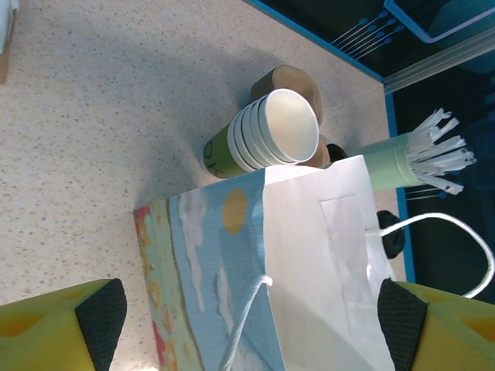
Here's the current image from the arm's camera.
### Which direction, left or right, would the cup travel in this view if relocated farther from the gripper on the same side?
Right.

### From the camera's view, which side of the gripper is the cup on, left or right?
Right.

